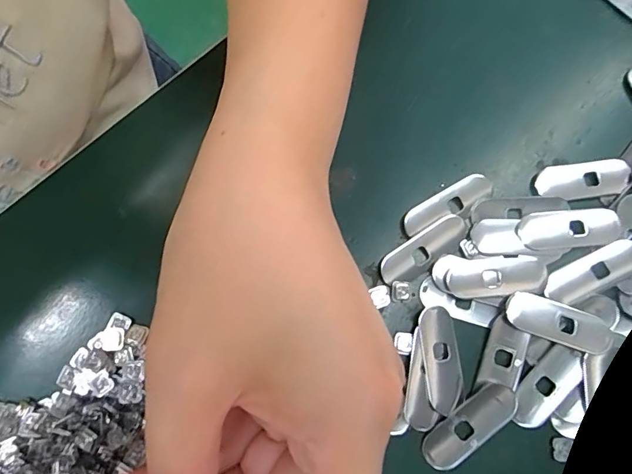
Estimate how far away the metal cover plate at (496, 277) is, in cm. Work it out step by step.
Endpoints: (431, 276), (546, 278)
Actual size ≈ 5.7 cm
Size in pixels = √((546 − 431)² + (278 − 276)²) = 115 px
Focal length ≈ 440 px
Distance from the camera = focal length × actual size ÷ size in pixels = 440 × 5.7 ÷ 115 = 21.8 cm
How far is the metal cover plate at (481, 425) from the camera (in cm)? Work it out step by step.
Endpoints: (427, 462), (511, 389)
Actual size ≈ 5.2 cm
Size in pixels = √((511 − 427)² + (462 − 389)²) = 111 px
Distance from the camera = focal length × actual size ÷ size in pixels = 440 × 5.2 ÷ 111 = 20.6 cm
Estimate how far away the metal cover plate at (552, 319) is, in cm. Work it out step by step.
Endpoints: (506, 305), (612, 341)
Actual size ≈ 5.4 cm
Size in pixels = √((612 − 506)² + (341 − 305)²) = 112 px
Distance from the camera = focal length × actual size ÷ size in pixels = 440 × 5.4 ÷ 112 = 21.2 cm
